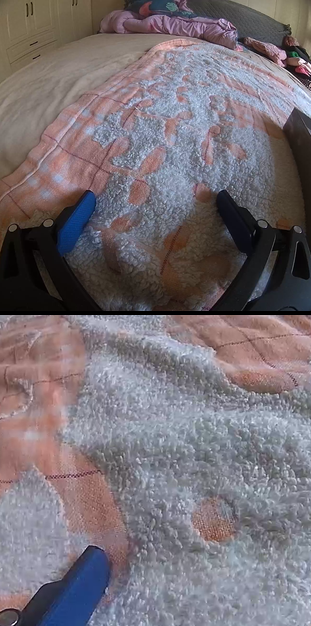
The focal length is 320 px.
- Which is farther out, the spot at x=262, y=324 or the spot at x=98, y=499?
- It's the spot at x=262, y=324.
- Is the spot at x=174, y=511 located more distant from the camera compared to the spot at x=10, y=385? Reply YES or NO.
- NO.
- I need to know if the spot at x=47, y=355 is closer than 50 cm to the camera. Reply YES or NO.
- YES.
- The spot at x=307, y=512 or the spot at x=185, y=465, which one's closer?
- The spot at x=307, y=512 is nearer.
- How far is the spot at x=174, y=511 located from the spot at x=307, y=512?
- About 4 cm, straight-line.
